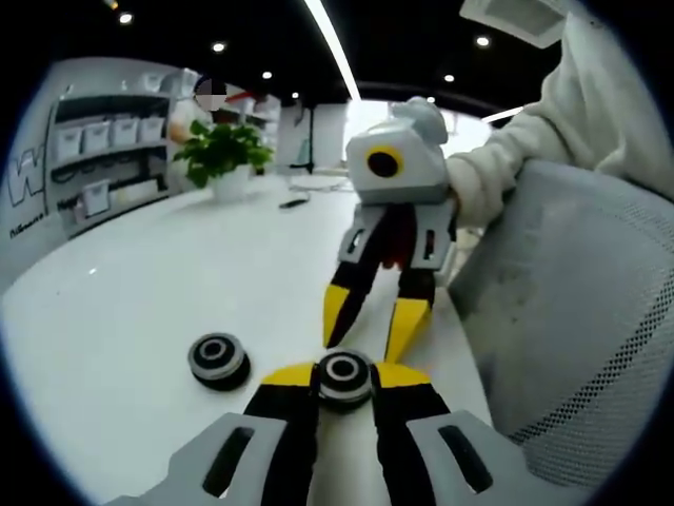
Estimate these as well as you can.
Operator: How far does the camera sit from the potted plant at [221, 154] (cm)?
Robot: 58.5 centimetres
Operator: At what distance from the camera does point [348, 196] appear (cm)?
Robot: 81.6 centimetres
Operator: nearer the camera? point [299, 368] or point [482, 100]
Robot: Point [299, 368]
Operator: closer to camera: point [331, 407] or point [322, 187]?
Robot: Point [331, 407]
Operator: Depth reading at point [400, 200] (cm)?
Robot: 17.6 centimetres
